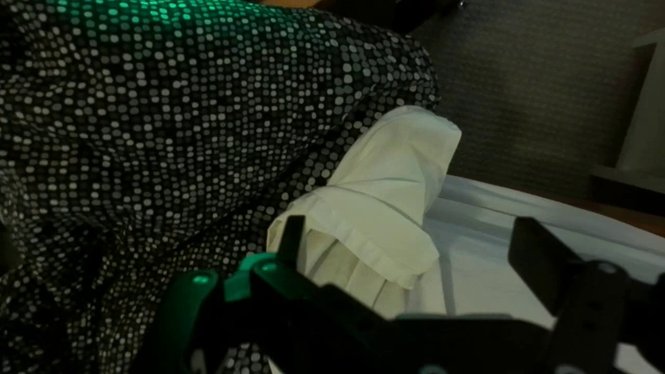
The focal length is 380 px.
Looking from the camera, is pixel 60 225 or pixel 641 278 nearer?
pixel 60 225

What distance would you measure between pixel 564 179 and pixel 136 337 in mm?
1093

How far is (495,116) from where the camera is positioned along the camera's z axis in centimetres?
105.4

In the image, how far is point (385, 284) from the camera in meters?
0.36

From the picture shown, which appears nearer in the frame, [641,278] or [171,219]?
[171,219]

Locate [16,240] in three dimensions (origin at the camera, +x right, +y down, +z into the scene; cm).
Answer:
(-26.6, 4.4, 32.0)

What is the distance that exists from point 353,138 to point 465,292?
0.642 feet

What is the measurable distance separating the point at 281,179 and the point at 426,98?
0.18 m

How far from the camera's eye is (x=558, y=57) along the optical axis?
3.315 feet

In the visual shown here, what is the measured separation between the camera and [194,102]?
0.30 meters

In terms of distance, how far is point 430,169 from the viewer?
0.38m

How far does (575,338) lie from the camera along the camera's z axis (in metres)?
0.08

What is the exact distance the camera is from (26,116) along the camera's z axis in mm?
266

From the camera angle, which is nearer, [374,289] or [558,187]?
[374,289]

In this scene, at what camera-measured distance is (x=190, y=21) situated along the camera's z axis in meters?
0.29

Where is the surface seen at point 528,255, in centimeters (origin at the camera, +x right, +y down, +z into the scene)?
(7.5, 2.6, 14.7)

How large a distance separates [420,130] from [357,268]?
0.15 m

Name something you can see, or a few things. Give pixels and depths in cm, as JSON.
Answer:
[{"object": "dark duvet", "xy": [181, 115], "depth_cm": 29.5}]
